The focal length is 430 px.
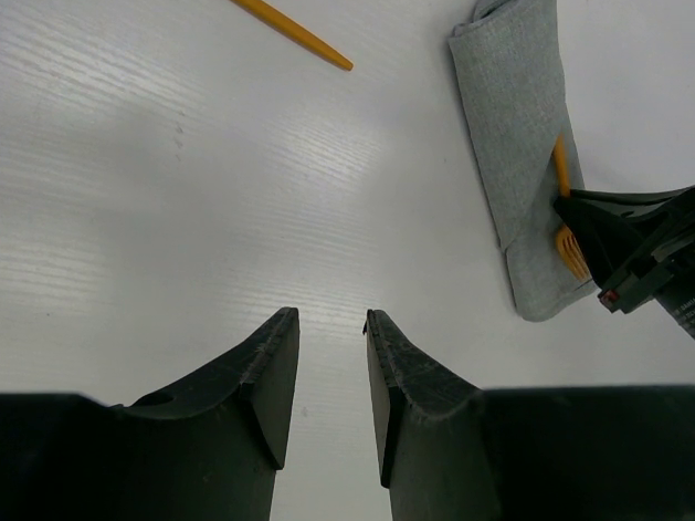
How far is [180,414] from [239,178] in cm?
21.2

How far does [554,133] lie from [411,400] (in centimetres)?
30.3

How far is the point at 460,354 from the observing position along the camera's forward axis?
37.8 centimetres

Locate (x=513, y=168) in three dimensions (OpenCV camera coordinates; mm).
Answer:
(120, -66, 312)

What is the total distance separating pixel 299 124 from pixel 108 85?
4.04 inches

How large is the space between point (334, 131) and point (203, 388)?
222mm

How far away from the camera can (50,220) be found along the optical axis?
0.731 feet

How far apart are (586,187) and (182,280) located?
349 millimetres

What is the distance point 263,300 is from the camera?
0.285 m

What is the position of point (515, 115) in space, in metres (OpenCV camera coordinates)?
(0.116, -0.100, 0.297)

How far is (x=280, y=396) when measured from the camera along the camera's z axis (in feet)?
0.347

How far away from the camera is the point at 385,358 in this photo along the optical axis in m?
0.096

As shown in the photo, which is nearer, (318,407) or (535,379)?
(318,407)

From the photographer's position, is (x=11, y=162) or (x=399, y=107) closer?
(x=11, y=162)

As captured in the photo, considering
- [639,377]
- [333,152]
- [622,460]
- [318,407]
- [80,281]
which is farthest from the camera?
[639,377]

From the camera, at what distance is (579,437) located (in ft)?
0.104

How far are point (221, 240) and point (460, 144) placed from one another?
7.22 inches

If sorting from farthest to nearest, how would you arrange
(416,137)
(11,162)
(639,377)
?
1. (639,377)
2. (416,137)
3. (11,162)

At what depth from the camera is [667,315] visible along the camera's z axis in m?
0.513

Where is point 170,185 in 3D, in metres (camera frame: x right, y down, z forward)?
(-0.099, -0.042, 0.243)

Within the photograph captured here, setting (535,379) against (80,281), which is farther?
(535,379)

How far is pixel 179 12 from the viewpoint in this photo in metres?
0.222

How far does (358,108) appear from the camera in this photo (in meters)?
0.277
